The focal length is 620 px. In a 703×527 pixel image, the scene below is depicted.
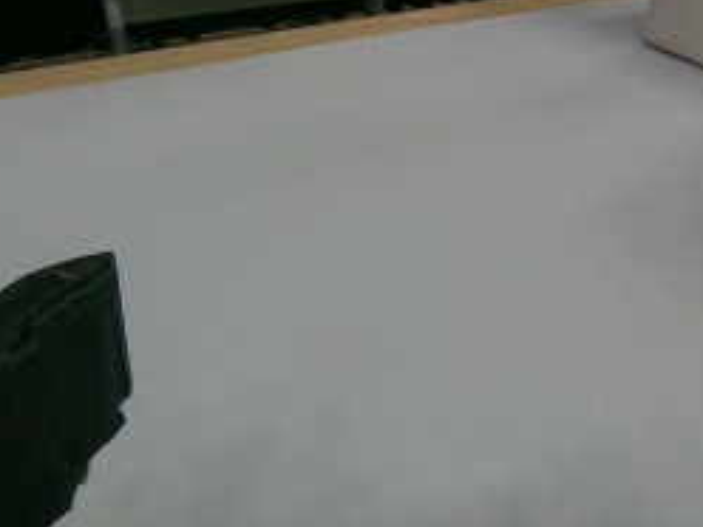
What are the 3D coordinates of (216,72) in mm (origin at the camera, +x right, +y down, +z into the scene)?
(-88, -126, 406)

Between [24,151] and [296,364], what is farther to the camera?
[24,151]

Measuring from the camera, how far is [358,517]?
6.53 inches

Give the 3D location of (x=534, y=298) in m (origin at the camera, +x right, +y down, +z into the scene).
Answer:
(0.070, 0.014, 0.234)

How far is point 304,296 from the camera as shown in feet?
0.770

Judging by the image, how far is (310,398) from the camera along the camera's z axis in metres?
0.197

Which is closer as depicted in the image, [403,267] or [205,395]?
[205,395]

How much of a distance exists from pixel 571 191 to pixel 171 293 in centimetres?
19.0

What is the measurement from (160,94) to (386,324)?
238 millimetres

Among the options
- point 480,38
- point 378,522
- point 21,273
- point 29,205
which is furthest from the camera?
point 480,38

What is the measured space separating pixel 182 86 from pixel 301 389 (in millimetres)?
259

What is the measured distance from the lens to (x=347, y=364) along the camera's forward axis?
0.209m

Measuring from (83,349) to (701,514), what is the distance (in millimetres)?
167

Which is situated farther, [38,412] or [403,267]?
[403,267]

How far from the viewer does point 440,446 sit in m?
0.183

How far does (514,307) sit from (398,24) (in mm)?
382

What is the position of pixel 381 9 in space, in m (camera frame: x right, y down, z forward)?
(0.091, -0.764, 1.843)

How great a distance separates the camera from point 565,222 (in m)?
0.273

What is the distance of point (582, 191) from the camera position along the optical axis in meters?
0.294

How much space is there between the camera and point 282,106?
36.5 cm

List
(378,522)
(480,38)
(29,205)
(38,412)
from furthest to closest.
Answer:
(480,38) > (29,205) > (378,522) > (38,412)

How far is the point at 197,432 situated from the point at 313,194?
0.444ft

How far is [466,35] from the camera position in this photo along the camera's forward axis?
1.529 ft
